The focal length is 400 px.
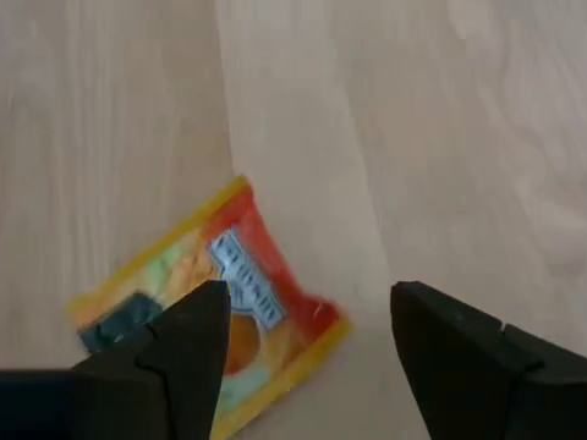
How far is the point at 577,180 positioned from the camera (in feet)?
0.440

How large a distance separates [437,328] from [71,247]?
0.419 feet

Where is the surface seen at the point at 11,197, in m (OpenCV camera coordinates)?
(-0.114, -0.009, 0.153)

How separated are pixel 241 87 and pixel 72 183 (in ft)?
0.255

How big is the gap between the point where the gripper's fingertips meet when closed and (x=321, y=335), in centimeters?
1.6

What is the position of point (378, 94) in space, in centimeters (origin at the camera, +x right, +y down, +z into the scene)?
(3.2, -4.8, 15.4)

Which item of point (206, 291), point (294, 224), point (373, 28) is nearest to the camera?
point (206, 291)

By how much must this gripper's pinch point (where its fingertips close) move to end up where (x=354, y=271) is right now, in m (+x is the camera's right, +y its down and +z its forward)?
(0.015, -0.002, 0.020)

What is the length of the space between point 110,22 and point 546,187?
7.71 inches

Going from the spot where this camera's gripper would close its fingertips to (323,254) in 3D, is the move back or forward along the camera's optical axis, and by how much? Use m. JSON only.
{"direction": "forward", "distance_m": 0.023}

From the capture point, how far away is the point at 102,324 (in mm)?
130

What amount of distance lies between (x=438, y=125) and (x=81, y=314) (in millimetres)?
143

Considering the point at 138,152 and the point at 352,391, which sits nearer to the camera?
the point at 352,391

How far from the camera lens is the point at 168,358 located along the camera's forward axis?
0.061 meters

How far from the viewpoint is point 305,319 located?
0.117 metres

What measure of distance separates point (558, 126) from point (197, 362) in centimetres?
14.3

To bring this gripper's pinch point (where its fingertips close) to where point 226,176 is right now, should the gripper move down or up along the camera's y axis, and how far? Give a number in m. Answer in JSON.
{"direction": "up", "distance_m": 0.035}

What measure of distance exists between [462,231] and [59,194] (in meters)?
0.149

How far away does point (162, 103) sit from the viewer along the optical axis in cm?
16.2

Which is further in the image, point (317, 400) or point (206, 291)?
point (317, 400)

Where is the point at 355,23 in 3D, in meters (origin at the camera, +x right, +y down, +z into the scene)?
(0.026, -0.082, 0.167)

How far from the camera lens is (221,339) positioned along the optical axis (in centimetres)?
9.2

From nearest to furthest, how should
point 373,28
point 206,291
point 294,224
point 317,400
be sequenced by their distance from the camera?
point 206,291 → point 317,400 → point 294,224 → point 373,28

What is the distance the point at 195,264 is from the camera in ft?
0.432

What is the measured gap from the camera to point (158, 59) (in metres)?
0.171

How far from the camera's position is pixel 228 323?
0.322ft
